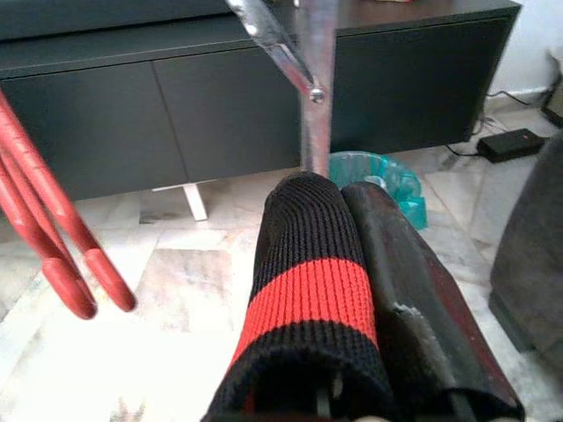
Seen from the camera, pixel x=545, y=279 lies at a depth of 62.9 cm.
Pixel x=448, y=241 and pixel x=523, y=373 are 35.6 cm apart.
The Euclidean distance from pixel x=106, y=331 to pixel x=186, y=107 measures 57.3 cm.
The distance from the camera to pixel x=106, y=331 comes out to 86.6 cm.
The range from the camera to pixel x=468, y=404 is 6.1 cm.
Weighing pixel x=523, y=373 against pixel x=448, y=241 for camera distance, the nearer is pixel x=523, y=373.
